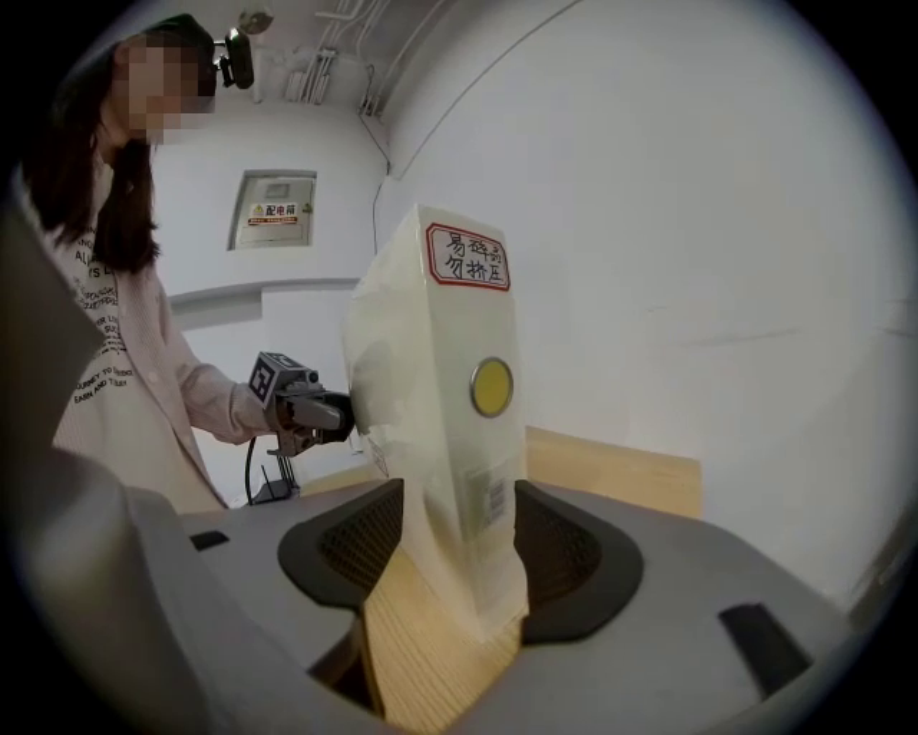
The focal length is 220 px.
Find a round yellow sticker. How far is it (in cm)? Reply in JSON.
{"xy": [492, 388], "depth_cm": 9.7}
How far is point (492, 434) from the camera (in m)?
0.097
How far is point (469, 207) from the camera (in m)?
0.656
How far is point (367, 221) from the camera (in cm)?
104.1
